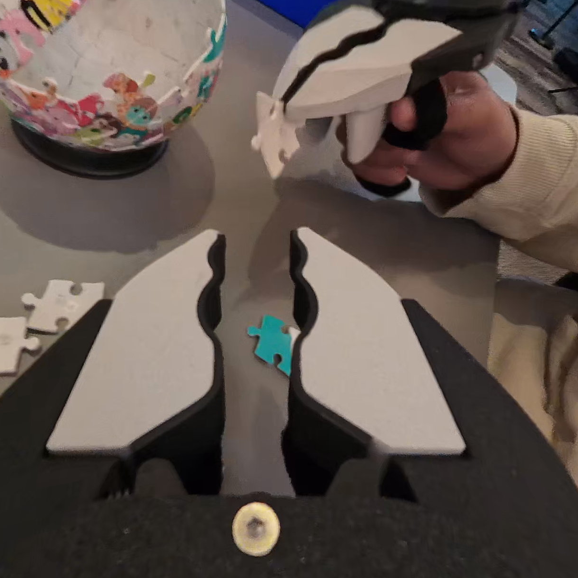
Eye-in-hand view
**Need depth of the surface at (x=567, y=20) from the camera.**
The distance between the lens and the surface at (x=567, y=20) is 3712mm.

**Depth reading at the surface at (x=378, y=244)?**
In this image, the depth of the surface at (x=378, y=244) is roughly 287mm.

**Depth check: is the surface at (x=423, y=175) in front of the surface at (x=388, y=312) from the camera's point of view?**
Nope

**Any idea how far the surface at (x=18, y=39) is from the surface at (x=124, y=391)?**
A straight line from the surface at (x=18, y=39) to the surface at (x=124, y=391) would be 143mm long.

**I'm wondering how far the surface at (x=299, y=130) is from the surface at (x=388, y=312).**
The vector from the surface at (x=388, y=312) to the surface at (x=299, y=130) has a length of 146mm.

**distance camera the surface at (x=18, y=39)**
The surface at (x=18, y=39) is at a depth of 128mm.

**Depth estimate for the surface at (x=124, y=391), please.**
The camera sees the surface at (x=124, y=391) at a depth of 70mm.

